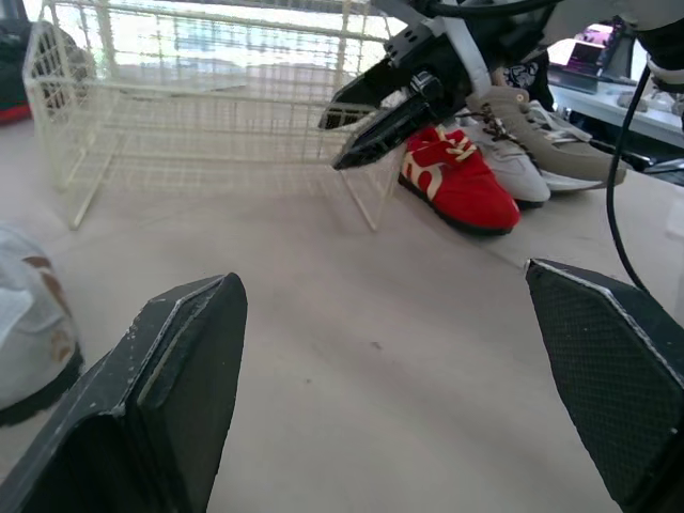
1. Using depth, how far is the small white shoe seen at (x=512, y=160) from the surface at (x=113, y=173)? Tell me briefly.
Just about 39.2 cm.
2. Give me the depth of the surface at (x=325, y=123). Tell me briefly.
I'd estimate 36.0 cm.
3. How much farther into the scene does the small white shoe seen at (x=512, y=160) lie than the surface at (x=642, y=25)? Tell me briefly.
About 17.6 cm.
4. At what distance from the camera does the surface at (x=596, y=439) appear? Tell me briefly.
Close to 7.4 cm.
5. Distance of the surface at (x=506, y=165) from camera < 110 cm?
yep
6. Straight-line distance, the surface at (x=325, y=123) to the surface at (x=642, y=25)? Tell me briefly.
Looks like 23.1 cm.
